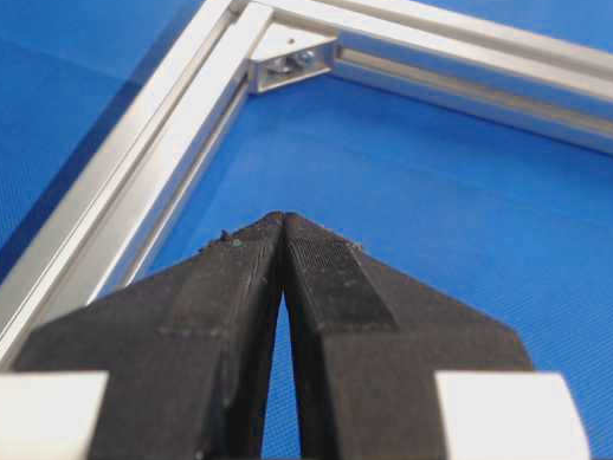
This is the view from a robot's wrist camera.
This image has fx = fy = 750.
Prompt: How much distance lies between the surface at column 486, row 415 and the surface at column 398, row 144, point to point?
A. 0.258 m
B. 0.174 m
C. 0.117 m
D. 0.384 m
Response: A.

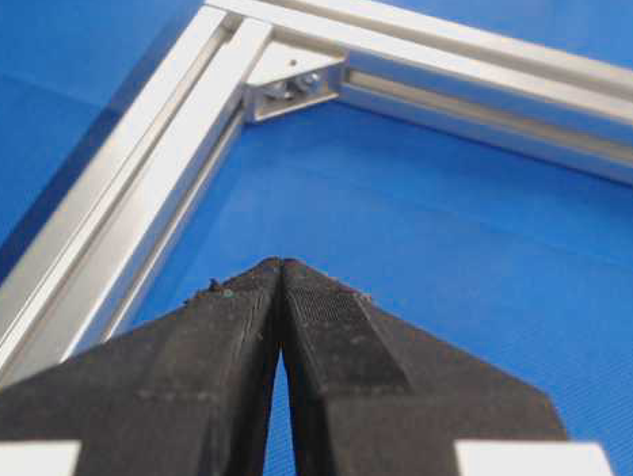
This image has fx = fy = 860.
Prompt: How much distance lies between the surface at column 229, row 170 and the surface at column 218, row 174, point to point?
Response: 0.005 m.

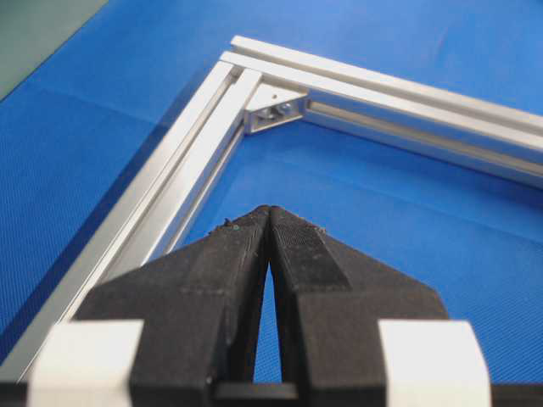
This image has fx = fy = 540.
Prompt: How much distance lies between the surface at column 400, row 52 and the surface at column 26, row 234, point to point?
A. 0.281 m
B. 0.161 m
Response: A.

